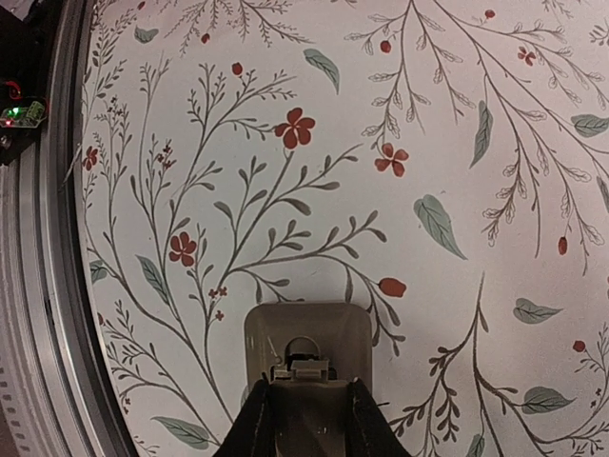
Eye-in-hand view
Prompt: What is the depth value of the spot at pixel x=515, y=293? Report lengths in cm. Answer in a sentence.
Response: The distance from the camera to the spot at pixel x=515, y=293 is 11.8 centimetres.

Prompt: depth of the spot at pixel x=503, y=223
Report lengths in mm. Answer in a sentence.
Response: From the lens, the spot at pixel x=503, y=223 is about 123 millimetres away.

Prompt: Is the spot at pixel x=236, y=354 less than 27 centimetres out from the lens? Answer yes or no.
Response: Yes.

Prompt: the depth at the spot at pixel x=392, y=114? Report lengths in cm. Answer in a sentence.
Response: Looking through the camera, the spot at pixel x=392, y=114 is about 13.8 centimetres away.

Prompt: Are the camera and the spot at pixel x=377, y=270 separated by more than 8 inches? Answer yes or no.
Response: No.

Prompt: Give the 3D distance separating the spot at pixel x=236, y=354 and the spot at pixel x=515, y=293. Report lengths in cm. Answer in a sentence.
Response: The spot at pixel x=236, y=354 and the spot at pixel x=515, y=293 are 12.5 centimetres apart.

